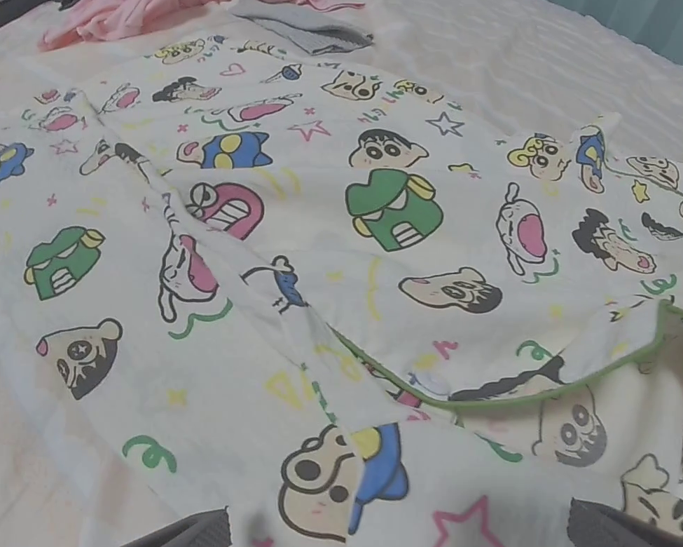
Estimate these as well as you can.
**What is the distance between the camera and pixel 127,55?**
36.5 cm

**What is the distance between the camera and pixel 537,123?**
29.5 cm

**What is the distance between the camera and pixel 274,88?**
28.1 cm

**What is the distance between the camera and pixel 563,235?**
20.5 cm

